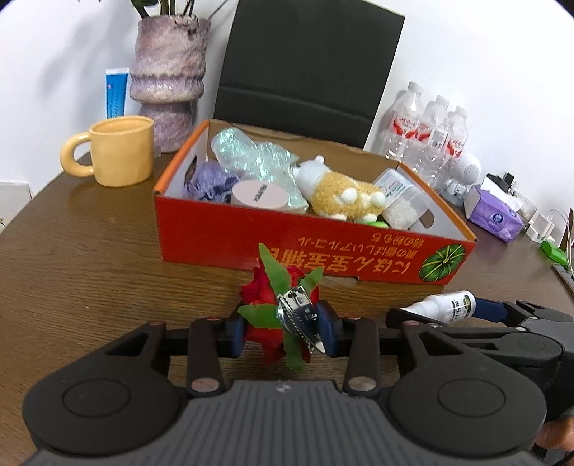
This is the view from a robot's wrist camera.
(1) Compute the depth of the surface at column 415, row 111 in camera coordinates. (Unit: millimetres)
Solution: Depth: 451 mm.
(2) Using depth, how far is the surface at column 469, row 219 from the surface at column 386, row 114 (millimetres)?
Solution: Estimated: 295 mm.
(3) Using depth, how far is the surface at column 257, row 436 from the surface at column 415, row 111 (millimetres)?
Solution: Roughly 574 mm.
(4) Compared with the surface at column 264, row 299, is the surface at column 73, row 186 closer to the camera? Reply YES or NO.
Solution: NO
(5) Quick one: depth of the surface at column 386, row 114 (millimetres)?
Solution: It's 500 mm away.
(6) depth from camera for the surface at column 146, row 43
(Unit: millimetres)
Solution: Close to 281 mm.
